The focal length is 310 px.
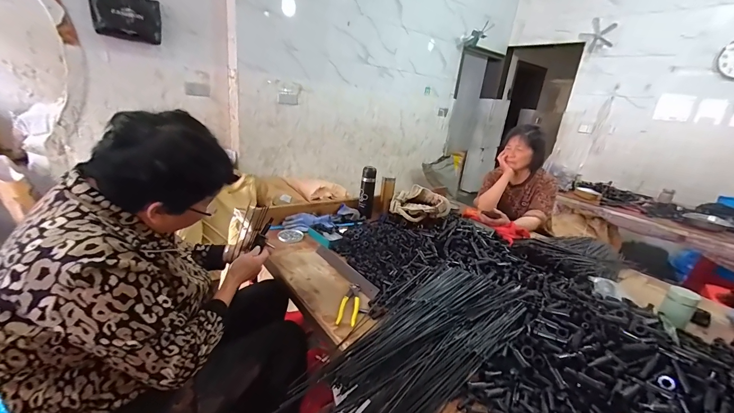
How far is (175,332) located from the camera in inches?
23.51

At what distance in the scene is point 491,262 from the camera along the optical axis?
3.277ft

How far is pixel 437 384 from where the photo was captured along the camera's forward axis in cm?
59.9

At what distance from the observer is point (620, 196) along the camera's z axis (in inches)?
82.15

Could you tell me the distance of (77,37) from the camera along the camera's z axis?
2024mm

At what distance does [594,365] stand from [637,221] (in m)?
1.74

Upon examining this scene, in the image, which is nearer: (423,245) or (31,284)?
(31,284)

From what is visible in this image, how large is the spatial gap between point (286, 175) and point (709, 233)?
9.110 feet

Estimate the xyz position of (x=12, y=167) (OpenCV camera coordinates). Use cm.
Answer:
(-207.3, -23.1, 182.4)

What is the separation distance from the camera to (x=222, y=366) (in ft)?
2.42

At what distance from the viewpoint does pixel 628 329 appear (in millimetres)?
715

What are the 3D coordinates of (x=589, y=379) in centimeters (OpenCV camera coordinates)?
(42.8, 33.2, 59.9)

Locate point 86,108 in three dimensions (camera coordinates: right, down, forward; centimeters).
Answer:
(-188.5, -65.7, 209.6)

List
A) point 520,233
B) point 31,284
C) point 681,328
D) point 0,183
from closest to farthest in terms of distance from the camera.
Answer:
point 31,284, point 681,328, point 520,233, point 0,183

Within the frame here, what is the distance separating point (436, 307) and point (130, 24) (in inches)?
93.58

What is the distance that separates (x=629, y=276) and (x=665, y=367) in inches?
22.80

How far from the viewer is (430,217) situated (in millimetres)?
1281

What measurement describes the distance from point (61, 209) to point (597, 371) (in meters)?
1.04

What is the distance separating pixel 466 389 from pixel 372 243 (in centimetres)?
55.8

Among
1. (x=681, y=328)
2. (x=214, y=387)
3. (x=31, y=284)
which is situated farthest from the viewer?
(x=681, y=328)

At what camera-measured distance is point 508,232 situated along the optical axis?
1.30 meters

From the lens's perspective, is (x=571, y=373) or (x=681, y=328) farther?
(x=681, y=328)
